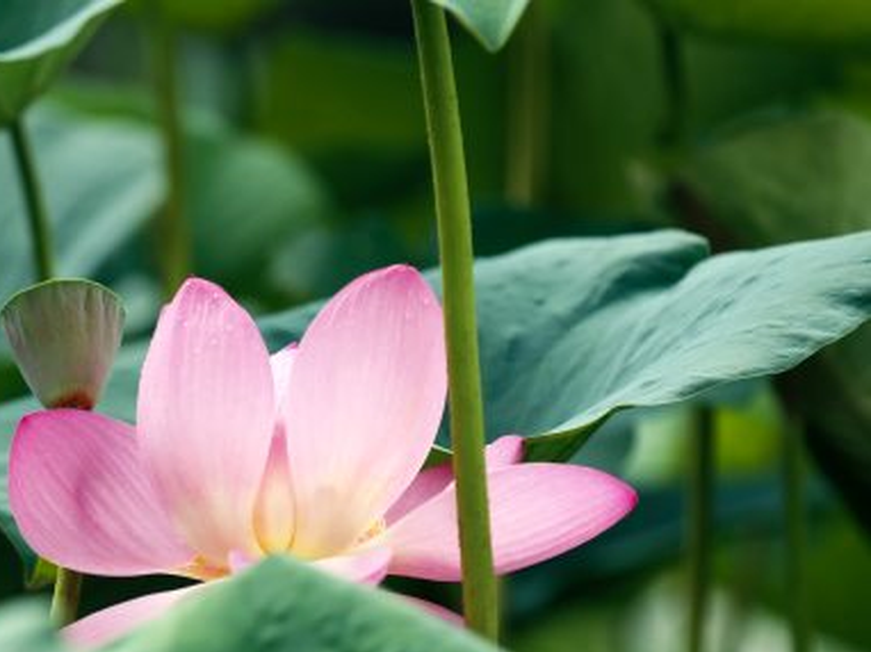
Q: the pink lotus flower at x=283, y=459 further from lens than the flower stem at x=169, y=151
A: no
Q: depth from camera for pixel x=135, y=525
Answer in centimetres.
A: 108.1
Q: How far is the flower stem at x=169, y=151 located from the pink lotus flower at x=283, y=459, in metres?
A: 0.717
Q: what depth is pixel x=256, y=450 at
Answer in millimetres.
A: 1073
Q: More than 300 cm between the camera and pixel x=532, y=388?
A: no
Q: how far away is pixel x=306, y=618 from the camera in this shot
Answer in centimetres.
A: 95.9
